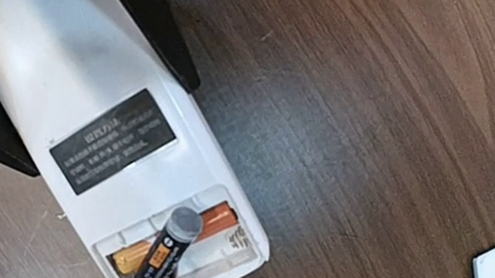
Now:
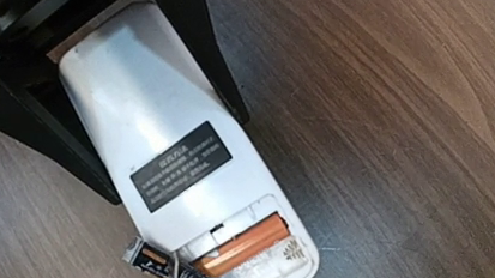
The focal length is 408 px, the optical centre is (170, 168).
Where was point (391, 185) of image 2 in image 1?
[368, 168]
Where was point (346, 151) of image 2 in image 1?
[322, 121]
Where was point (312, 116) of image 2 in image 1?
[284, 70]
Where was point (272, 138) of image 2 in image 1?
[230, 94]
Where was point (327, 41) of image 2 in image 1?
out of view
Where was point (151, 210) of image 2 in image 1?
moved
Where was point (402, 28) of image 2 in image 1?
out of view
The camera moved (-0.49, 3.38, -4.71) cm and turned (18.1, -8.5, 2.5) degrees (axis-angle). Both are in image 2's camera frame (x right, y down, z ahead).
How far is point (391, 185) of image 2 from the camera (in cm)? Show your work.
In image 1: (368, 168)
Lens distortion: too large to triangulate
Estimated depth ≈ 18.2 cm
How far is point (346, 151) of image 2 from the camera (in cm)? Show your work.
In image 1: (322, 121)
Lens distortion: too large to triangulate
Estimated depth ≈ 19.1 cm
